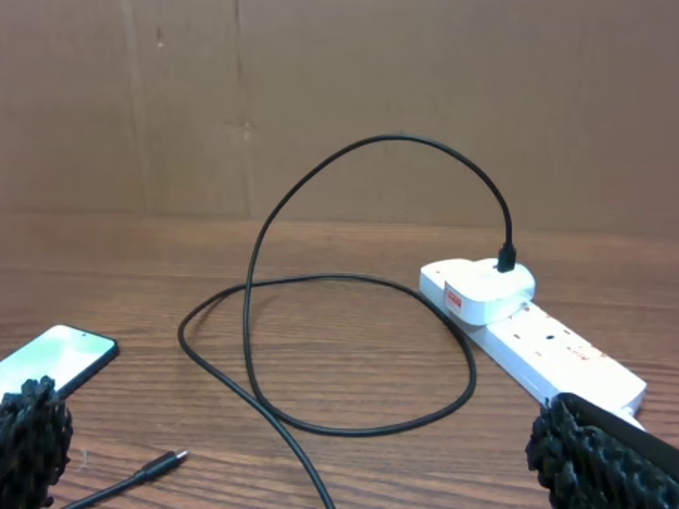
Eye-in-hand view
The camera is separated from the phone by 0.391 m.
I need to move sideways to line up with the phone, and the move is 0.201 m left.
